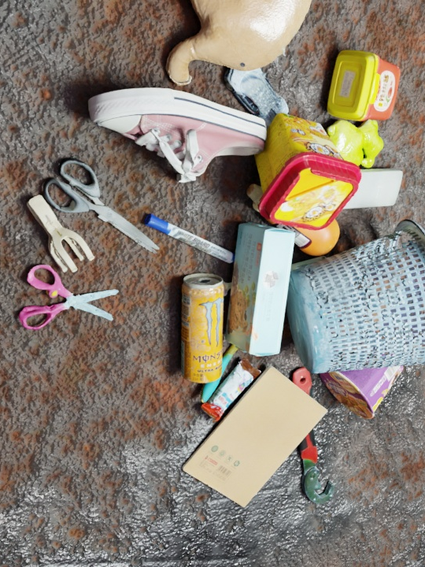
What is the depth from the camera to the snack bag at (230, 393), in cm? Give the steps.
Edges: (251, 364), (207, 413)
True size across the line of sight ≈ 9.9 cm
Apparent size = √((251 − 207)² + (413 − 364)²) = 66 px
Focal length ≈ 720 px
Distance from the camera = focal length × true size / apparent size = 720 × 9.9 / 66 = 108.0 cm
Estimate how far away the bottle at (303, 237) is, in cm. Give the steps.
Edges: (246, 194), (339, 237)
True size across the line of sight ≈ 14.4 cm
Apparent size = √((339 − 246)² + (237 − 194)²) = 102 px
Distance from the camera = focal length × true size / apparent size = 720 × 14.4 / 102 = 101.6 cm
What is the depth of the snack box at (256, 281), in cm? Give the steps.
Edges: (270, 226), (252, 355)
True size across the line of sight ≈ 18.0 cm
Apparent size = √((270 − 252)² + (355 − 226)²) = 130 px
Distance from the camera = focal length × true size / apparent size = 720 × 18.0 / 130 = 99.7 cm
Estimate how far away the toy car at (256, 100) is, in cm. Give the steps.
Edges: (229, 69), (270, 123)
True size across the line of sight ≈ 8.9 cm
Apparent size = √((270 − 229)² + (123 − 69)²) = 68 px
Distance from the camera = focal length × true size / apparent size = 720 × 8.9 / 68 = 94.2 cm
